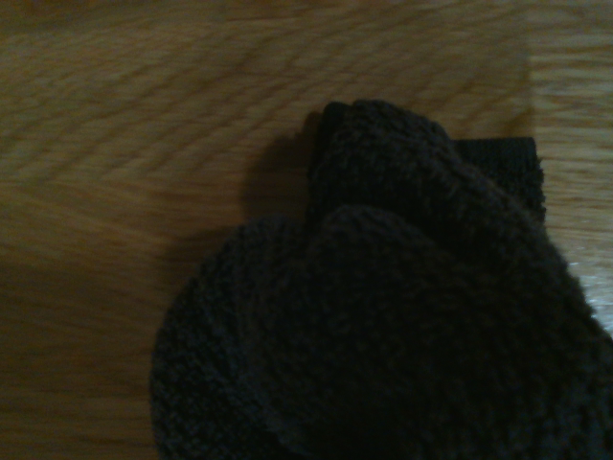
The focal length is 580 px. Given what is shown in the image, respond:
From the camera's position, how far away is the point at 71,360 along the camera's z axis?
17.9 centimetres

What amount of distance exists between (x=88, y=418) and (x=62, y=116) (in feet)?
0.313

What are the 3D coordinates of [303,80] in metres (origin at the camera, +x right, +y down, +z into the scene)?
(-0.001, -0.047, 0.191)

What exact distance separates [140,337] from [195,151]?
0.061 meters

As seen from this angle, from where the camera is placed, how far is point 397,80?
0.191 meters

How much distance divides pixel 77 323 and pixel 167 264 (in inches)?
1.28

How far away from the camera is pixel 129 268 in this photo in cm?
18.3

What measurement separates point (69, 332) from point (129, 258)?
29 mm

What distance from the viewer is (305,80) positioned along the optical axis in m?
0.191

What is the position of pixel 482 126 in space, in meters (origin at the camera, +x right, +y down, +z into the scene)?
(0.057, -0.032, 0.189)

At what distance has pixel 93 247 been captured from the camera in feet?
0.603

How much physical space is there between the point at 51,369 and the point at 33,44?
10.5cm

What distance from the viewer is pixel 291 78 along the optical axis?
191 millimetres

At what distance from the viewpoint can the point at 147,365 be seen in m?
0.179

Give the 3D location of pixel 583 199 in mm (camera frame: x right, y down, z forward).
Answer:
(88, -8, 187)

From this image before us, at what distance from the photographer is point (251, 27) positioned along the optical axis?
0.638 feet

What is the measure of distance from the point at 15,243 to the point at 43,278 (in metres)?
0.014

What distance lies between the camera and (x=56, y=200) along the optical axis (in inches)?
7.31
